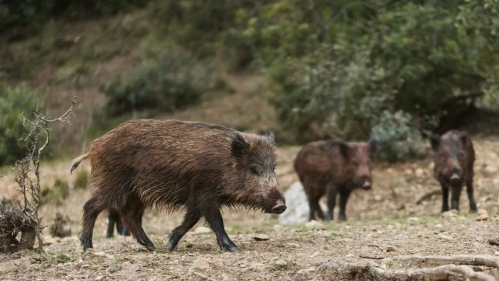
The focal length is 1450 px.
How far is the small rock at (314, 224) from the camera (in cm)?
1804.7
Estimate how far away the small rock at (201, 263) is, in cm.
1185.9
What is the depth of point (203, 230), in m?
19.609
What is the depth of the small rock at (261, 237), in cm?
1539.1
